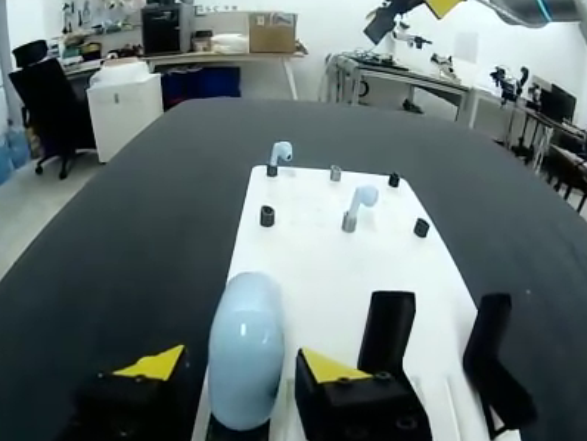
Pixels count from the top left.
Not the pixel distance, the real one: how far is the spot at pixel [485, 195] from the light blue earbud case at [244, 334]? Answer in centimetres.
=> 36.3 cm
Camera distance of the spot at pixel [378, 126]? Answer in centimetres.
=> 50.6 cm
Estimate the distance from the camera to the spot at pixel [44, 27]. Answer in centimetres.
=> 214.8 cm
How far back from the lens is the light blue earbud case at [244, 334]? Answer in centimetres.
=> 8.4 cm
